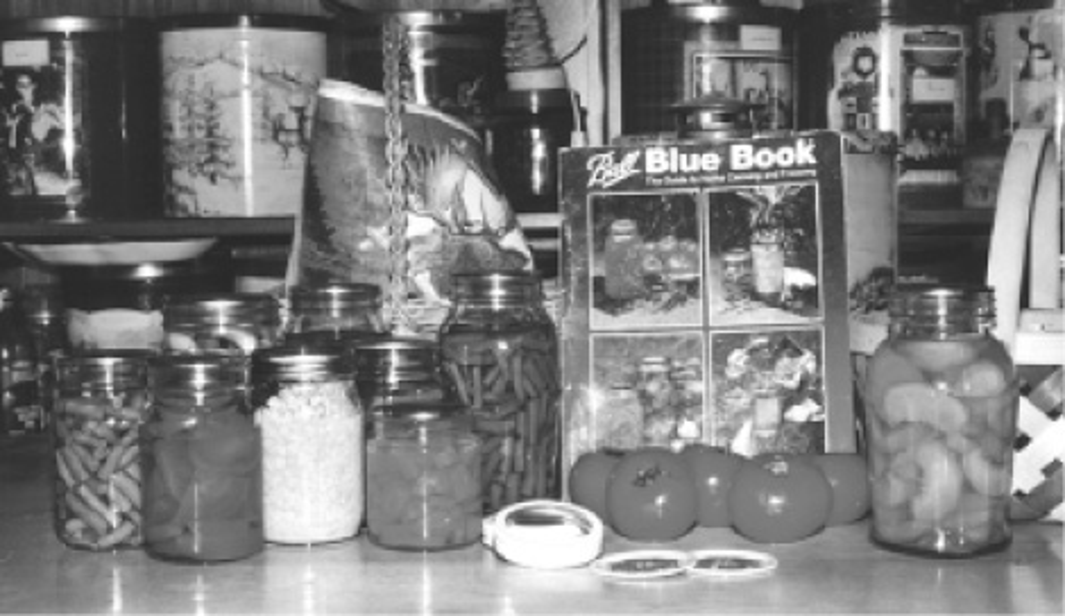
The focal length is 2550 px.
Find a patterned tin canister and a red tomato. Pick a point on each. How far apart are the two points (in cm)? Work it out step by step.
Patterned tin canister: pixel (239, 112), depth ≈ 242.4 cm
Red tomato: pixel (778, 499), depth ≈ 172.6 cm
Difference in the image plane ≈ 54.6 cm
Depth difference = 242.4 - 172.6 = 69.8 cm
Straight-line distance = √(difference in the image plane² + depth difference²) = √(54.6² + 69.8²) = 88.6 cm
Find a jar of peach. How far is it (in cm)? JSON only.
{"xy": [941, 426], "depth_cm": 165.6}
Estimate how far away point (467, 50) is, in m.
2.399
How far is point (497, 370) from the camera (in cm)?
176.1
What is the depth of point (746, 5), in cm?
242.4
